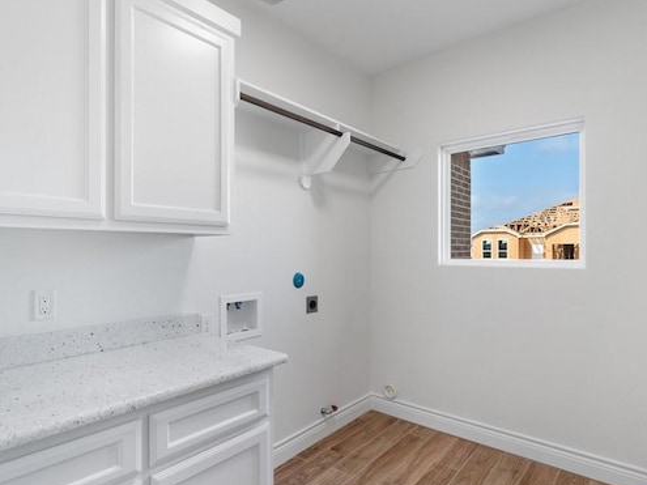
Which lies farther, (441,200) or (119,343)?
(441,200)

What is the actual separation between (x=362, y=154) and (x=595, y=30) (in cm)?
151

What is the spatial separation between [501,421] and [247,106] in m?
2.42

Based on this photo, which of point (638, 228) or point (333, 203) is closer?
point (638, 228)

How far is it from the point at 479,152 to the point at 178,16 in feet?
6.78

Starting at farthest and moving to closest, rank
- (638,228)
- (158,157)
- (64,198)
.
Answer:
(638,228), (158,157), (64,198)

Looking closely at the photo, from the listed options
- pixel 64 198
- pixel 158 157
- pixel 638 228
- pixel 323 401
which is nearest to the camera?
pixel 64 198

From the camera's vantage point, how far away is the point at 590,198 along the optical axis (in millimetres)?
2258

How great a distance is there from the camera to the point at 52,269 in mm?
1448

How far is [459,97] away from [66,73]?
2.32 metres

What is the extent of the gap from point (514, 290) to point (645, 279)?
0.64m

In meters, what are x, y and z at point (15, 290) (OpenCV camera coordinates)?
(-1.08, 0.17, 1.36)

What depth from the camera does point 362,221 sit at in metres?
3.08

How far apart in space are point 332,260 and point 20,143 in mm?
1944

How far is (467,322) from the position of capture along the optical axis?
268 centimetres

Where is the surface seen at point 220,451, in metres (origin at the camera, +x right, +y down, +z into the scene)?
(-0.34, 0.70, 1.30)

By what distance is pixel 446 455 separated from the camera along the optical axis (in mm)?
2438

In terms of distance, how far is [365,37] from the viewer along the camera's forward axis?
2627 millimetres

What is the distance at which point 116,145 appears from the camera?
1.34m

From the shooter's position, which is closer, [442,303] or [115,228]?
[115,228]

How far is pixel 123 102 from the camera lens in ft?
4.43

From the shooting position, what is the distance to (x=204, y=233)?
1.64 meters

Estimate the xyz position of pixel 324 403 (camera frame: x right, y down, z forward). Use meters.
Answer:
(0.01, 1.09, 2.68)
